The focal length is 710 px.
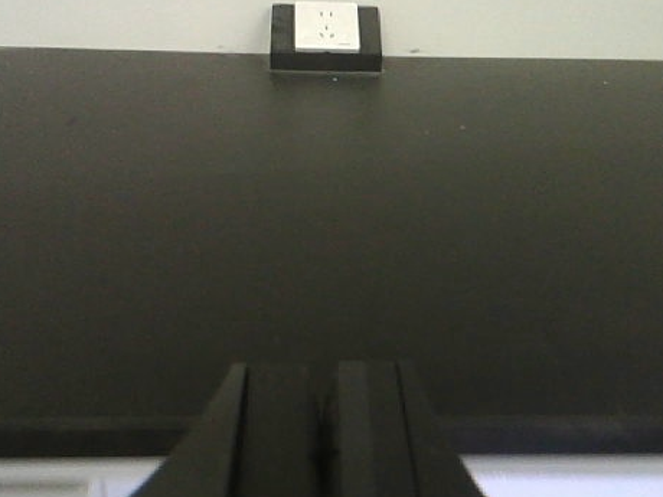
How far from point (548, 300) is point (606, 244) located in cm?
10.1

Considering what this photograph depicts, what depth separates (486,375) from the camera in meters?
0.40

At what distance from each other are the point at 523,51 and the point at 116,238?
712 mm

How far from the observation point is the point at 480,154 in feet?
2.24

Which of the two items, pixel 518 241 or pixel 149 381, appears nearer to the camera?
pixel 149 381

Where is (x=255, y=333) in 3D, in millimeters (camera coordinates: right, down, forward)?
(-45, 50, 421)

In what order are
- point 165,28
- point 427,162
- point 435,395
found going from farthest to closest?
1. point 165,28
2. point 427,162
3. point 435,395

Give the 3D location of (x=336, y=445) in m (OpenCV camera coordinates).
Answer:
(0.001, 0.026, 0.094)

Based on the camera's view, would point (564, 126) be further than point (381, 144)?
Yes

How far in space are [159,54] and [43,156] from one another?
1.199 ft

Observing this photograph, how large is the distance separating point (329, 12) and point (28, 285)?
2.051ft

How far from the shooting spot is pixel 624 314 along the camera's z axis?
1.493 ft

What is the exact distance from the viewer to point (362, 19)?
949 mm

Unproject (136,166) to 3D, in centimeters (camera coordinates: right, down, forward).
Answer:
(-17.3, -7.3, 62.8)

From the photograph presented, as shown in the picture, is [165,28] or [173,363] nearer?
[173,363]

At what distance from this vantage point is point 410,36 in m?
0.99

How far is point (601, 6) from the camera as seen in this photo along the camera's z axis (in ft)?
3.25

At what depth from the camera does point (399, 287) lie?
0.47 meters

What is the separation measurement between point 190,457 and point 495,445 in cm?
30.7

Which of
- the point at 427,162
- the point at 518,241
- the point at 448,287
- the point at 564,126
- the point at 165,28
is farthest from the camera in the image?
the point at 165,28

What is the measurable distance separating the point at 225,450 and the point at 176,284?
381 millimetres

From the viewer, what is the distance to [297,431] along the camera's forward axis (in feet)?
0.33

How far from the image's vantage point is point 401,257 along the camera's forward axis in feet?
1.67
